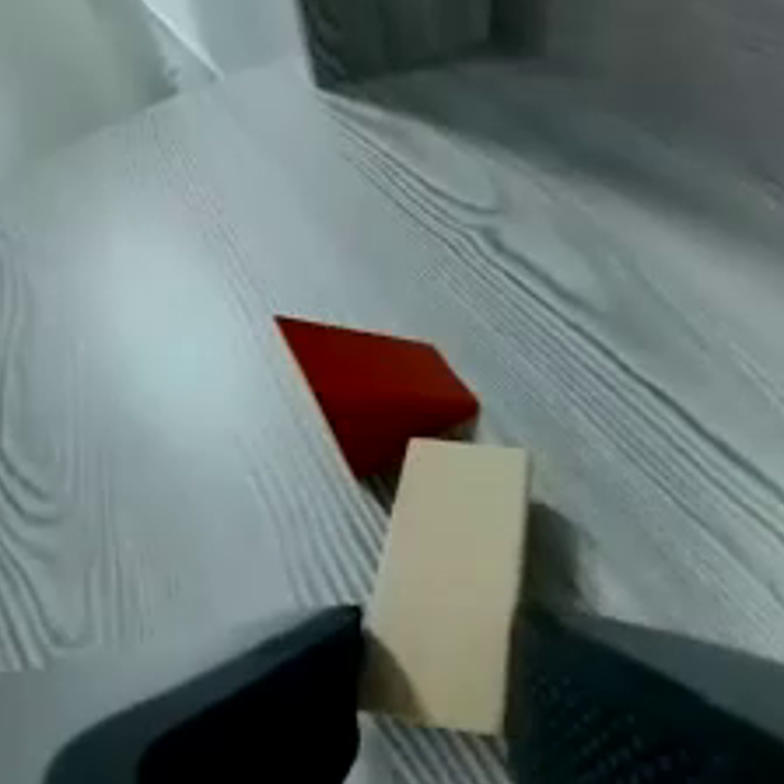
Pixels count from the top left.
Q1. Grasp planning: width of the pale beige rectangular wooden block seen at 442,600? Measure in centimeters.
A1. 2.9 cm

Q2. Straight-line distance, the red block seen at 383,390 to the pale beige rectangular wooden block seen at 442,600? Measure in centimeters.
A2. 5.1 cm

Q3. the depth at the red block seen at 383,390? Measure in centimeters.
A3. 12.8 cm

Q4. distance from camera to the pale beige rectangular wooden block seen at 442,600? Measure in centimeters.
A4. 10.2 cm

